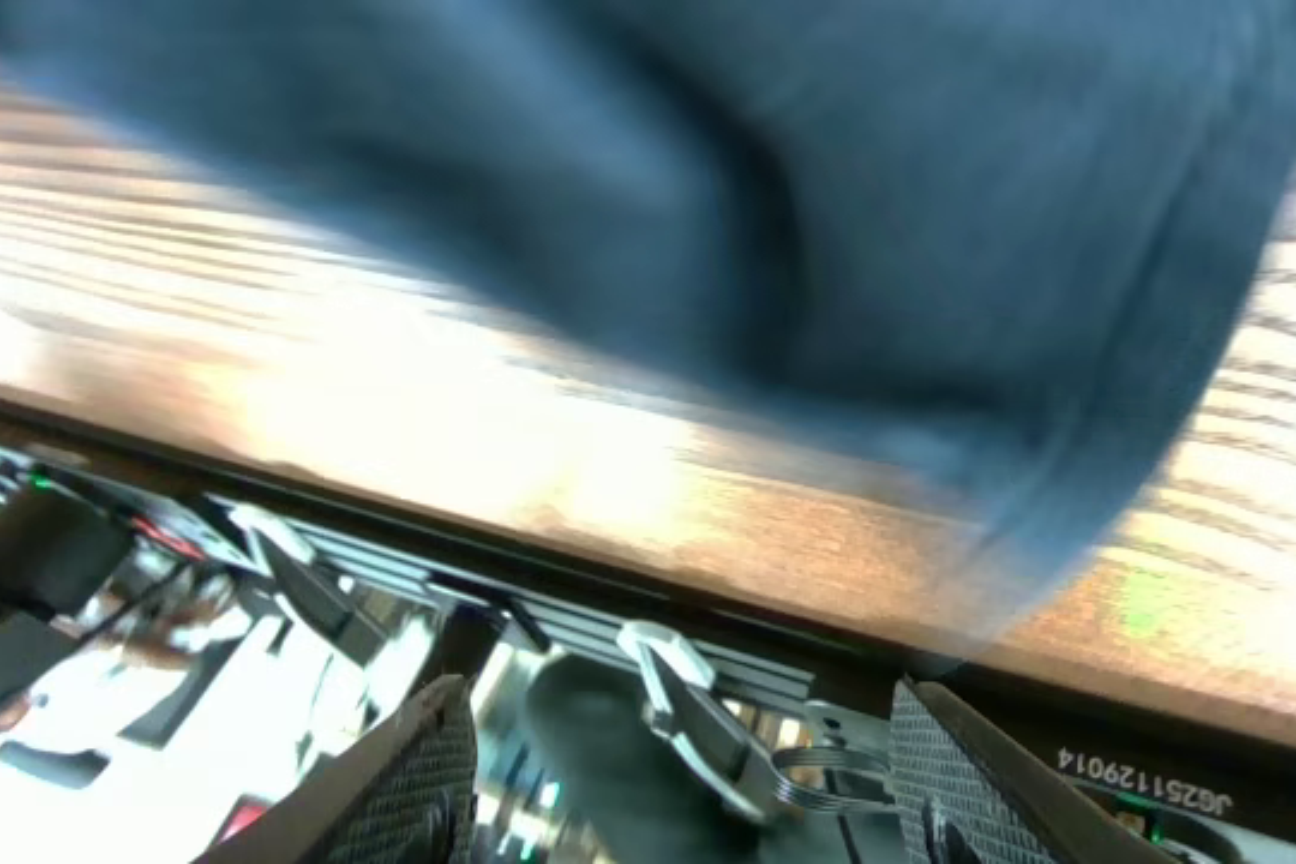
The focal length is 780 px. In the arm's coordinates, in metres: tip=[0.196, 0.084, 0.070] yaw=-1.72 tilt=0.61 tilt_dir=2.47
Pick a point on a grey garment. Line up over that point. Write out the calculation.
Grey garment: pixel (886, 212)
Going straight down, the gripper lands at: (857, 268)
Offset right in the picture ~ 0.003 m
Offset up in the picture ~ 0.014 m
Picture right, in the arm's axes = (cos(yaw), sin(yaw)) = (cos(-1.72), sin(-1.72)) = (-0.149, -0.989)
Picture up, in the arm's axes = (-sin(yaw), cos(yaw)) = (0.989, -0.149)
Move = offset right * picture right + offset up * picture up = 0.003 * (-0.149, -0.989) + 0.014 * (0.989, -0.149) = (0.013, -0.005) m
Goal = tip + move = (0.196, 0.084) + (0.013, -0.005) = (0.209, 0.079) m
Length of the move = sqrt(0.013**2 + (-0.005)**2) = 0.014 m
Lined up to begin with (within 0.02 m)? 0.014 < 0.02, so yes
